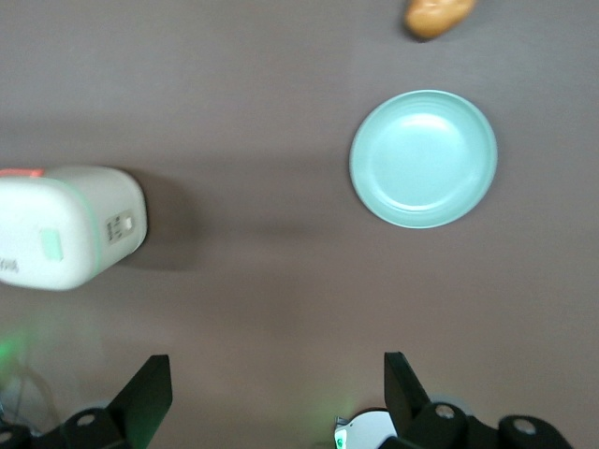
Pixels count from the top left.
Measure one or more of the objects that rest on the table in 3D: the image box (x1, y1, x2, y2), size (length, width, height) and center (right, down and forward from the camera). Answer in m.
- light blue plate: [350, 90, 497, 228]; [0.197, 0.193, 0.018]; [0.177, -0.092, 0.526] m

